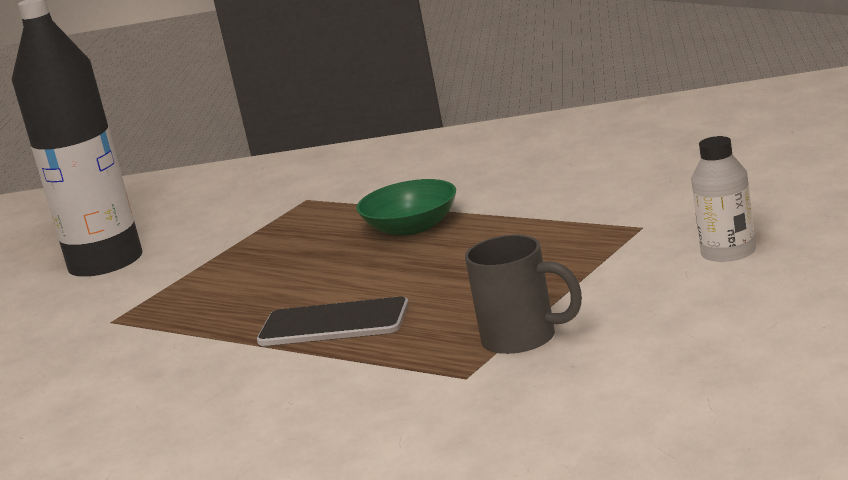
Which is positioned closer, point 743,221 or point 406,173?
point 743,221

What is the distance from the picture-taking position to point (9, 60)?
20.224 ft

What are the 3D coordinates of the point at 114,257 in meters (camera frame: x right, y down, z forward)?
(-0.351, 0.020, 1.797)

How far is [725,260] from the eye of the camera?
1519 mm

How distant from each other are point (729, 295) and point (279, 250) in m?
0.541

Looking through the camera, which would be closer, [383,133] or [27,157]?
[383,133]

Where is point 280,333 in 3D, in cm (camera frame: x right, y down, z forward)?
(-13.9, 9.1, 153.6)

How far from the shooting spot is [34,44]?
67.63 inches

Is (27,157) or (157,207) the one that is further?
(27,157)

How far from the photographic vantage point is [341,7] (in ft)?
13.235

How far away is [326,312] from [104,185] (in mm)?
360

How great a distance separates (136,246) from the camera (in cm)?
182.2

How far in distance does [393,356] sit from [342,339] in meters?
0.075

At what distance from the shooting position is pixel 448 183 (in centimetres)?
176.3

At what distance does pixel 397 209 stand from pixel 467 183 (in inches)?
4.29

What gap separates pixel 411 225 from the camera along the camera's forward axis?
1.703 m

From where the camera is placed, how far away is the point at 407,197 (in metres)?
1.791
